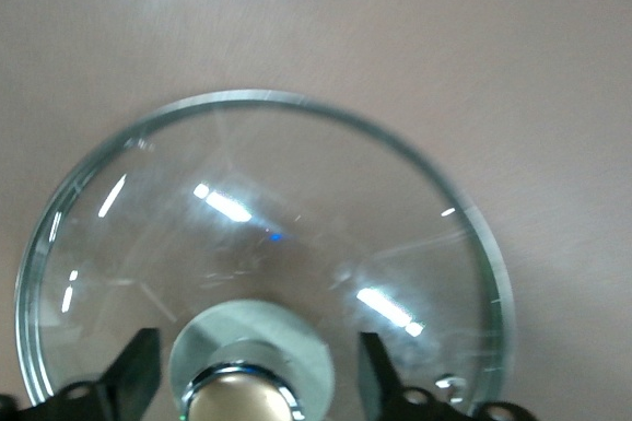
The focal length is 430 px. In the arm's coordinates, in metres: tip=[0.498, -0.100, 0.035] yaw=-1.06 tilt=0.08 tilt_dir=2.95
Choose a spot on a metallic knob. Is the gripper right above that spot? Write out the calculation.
Metallic knob: at (240, 414)
Spot straight below the gripper: (258, 361)
Error right in the image ≈ -0.005 m
Error up in the image ≈ -0.012 m
Image right, in the arm's axes = (cos(yaw), sin(yaw)) = (cos(-1.06), sin(-1.06)) = (0.489, -0.872)
Image up, in the arm's axes = (-sin(yaw), cos(yaw)) = (0.872, 0.489)
Move = error right * image right + error up * image up = -0.005 * (0.489, -0.872) + (-0.012) * (0.872, 0.489) = (-0.013, -0.002) m
Target = tip + move = (0.498, -0.100) + (-0.013, -0.002) = (0.485, -0.102) m
Length of the move = sqrt((-0.013)^2 + (-0.002)^2) = 0.013 m
Lined up (within 0.02 m)? 0.013 < 0.02, so yes
